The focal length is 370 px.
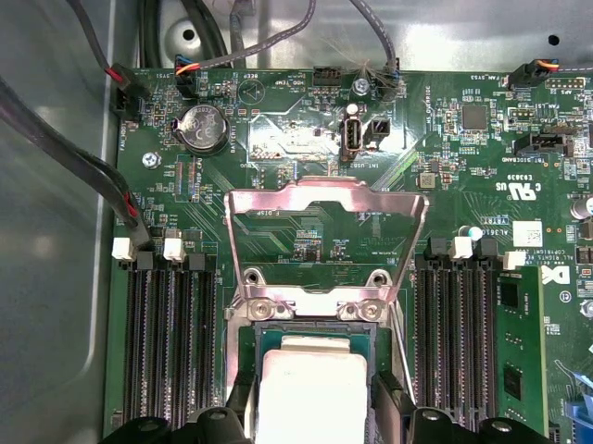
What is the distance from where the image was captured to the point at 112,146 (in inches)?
6.41

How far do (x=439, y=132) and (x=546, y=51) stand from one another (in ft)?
0.255

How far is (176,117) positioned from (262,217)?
5.9cm

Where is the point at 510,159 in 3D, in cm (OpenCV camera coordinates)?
(9.7, -3.0, 16.5)

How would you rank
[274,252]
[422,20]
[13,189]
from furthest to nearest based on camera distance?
[422,20] > [274,252] > [13,189]

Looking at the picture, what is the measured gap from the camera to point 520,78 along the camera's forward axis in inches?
6.37

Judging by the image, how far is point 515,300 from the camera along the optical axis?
0.141 m

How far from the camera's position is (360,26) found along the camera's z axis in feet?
0.601

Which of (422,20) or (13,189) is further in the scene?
(422,20)

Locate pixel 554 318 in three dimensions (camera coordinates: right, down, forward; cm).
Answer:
(11.3, 4.1, 15.9)

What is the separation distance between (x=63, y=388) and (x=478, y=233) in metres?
0.175

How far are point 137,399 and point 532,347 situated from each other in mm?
157

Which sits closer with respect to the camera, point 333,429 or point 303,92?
point 333,429

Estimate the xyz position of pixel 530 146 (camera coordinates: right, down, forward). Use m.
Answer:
(0.101, -0.035, 0.157)

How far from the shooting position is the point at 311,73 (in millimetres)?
168

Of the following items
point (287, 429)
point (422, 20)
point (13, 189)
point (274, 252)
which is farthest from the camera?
point (422, 20)

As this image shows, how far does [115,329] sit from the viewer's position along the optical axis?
15.7 centimetres

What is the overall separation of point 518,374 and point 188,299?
5.28 inches

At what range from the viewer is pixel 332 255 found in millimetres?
161

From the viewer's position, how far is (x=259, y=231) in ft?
0.533

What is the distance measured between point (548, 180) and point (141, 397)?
203 millimetres

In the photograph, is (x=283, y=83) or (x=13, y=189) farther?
(x=283, y=83)

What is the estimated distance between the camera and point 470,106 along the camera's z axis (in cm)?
16.6
